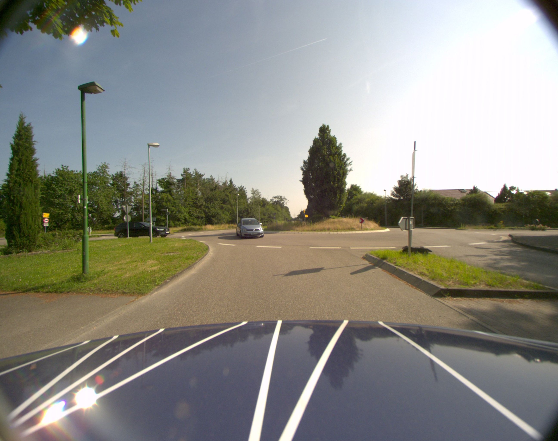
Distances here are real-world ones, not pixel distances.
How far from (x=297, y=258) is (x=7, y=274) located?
9930 mm

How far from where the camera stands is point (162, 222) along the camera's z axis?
135 feet

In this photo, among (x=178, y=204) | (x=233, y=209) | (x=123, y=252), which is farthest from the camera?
(x=233, y=209)

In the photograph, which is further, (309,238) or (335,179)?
(335,179)

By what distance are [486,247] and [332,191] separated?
13069mm

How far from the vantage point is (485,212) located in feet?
104

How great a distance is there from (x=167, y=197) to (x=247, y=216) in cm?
1859

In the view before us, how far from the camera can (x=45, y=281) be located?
17.6 ft

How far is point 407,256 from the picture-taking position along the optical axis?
670 centimetres

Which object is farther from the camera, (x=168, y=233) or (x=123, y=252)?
(x=168, y=233)

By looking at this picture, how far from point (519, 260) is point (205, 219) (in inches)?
2064

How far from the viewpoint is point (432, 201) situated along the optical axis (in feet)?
107

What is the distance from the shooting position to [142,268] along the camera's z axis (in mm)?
6398

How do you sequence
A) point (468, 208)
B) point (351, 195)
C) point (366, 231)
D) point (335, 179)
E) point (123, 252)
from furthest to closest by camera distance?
point (351, 195) > point (468, 208) > point (335, 179) > point (366, 231) > point (123, 252)

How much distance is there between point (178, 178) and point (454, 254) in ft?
186

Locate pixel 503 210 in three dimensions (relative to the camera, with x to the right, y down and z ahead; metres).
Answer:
(36.19, -2.01, 31.69)

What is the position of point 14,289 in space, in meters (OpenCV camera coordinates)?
(-6.75, 1.70, 4.98)

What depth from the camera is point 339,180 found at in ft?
70.2

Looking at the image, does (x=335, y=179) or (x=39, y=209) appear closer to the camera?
(x=39, y=209)

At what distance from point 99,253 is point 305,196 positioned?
19.8 m

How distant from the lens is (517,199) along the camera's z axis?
1297 inches

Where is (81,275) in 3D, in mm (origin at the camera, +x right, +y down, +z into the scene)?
(-5896, 1546, 5803)

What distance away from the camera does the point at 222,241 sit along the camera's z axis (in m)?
14.6
